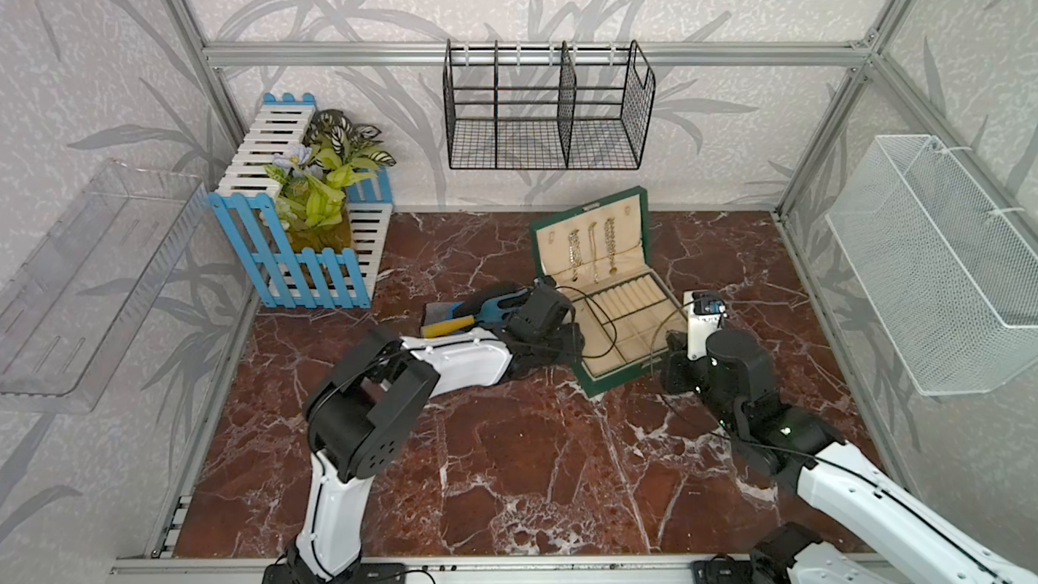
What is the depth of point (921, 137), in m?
0.810
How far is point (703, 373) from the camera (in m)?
0.687
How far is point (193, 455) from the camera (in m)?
0.921
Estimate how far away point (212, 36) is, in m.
0.952
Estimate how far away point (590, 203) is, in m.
0.959
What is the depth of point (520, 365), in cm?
72.8
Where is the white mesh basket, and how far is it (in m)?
(971, 310), 0.635 m
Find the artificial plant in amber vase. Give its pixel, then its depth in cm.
(315, 179), 89.9 cm
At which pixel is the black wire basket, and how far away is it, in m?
(509, 106), 1.075 m
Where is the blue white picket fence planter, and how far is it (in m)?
(246, 206), 0.867 m
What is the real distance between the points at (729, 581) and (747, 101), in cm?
84.4
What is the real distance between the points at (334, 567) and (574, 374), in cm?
49.2
